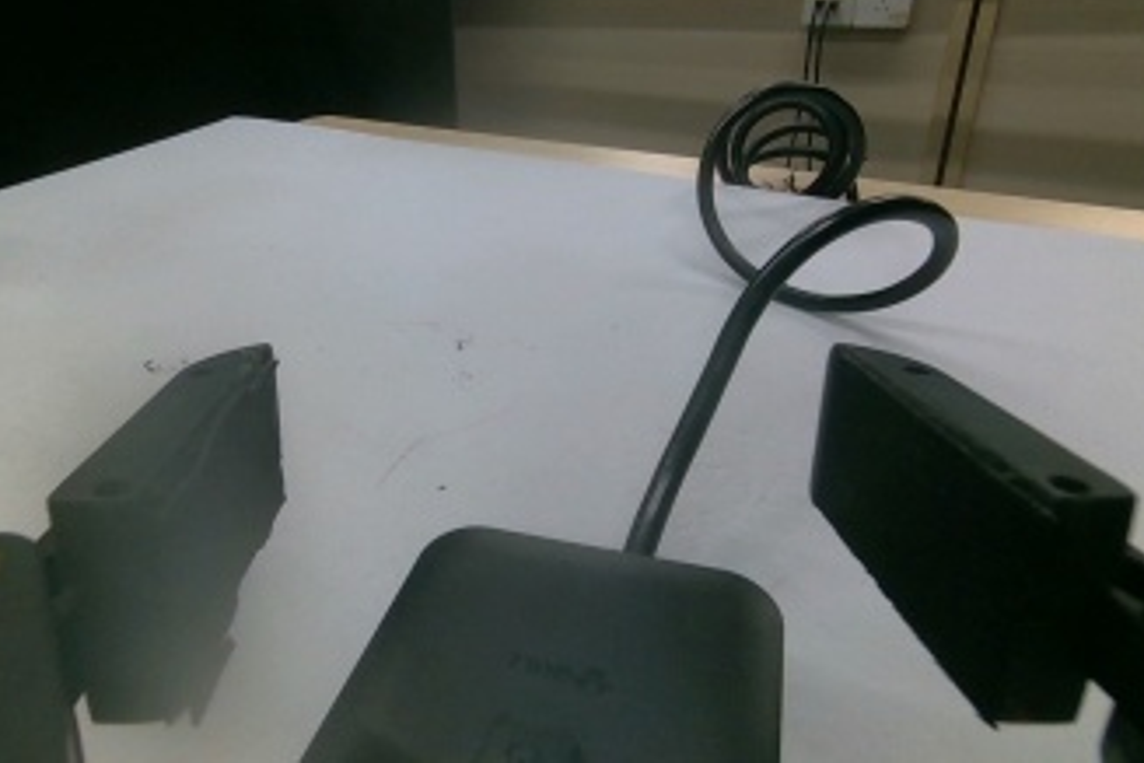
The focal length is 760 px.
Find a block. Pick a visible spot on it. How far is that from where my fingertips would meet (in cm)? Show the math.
Where the fingertips would meet: pixel (541, 386), depth ≈ 11.2 cm
Block: pixel (554, 649), depth ≈ 11.3 cm
Forward = object depth - fingertip depth = 11.3 - 11.2 = 0.1 cm
Right of the fingertips ≈ 0.2 cm
Down from the fingertips ≈ 3.9 cm
Distance = sqrt(forward^2 + right^2 + down^2) = sqrt(0.1^2 + 0.2^2 + 3.9^2) = 3.9 cm
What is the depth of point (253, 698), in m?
0.175
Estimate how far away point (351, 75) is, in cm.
129.0
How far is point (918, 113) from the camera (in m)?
1.356
